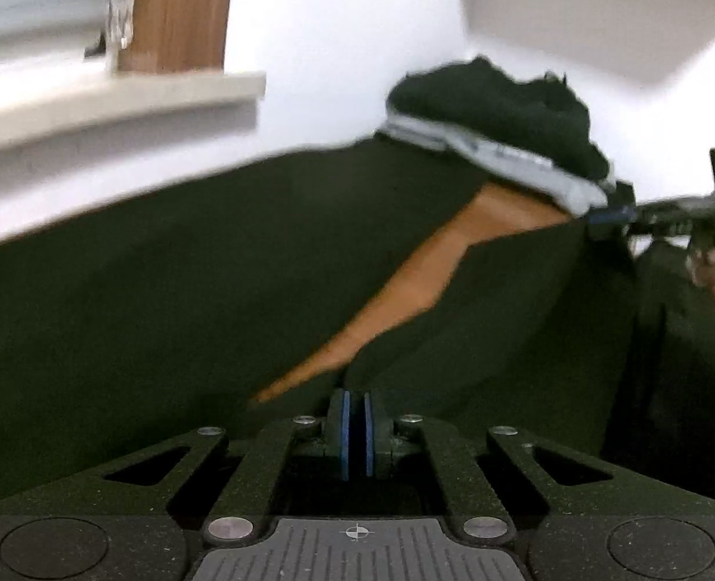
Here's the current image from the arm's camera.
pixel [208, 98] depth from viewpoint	36.6 cm
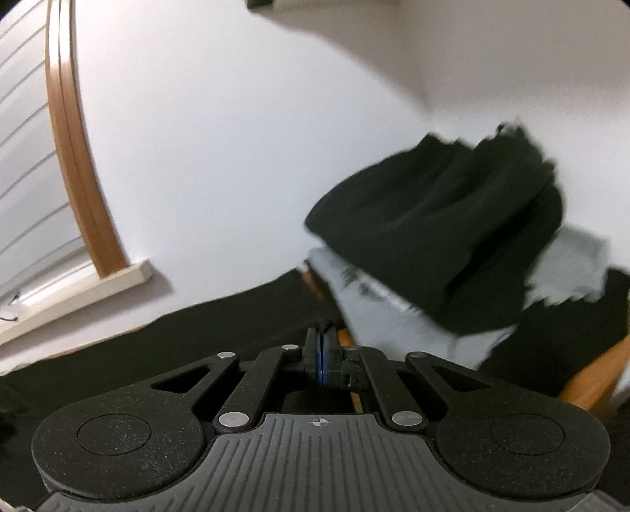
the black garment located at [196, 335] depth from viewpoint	37.8 cm
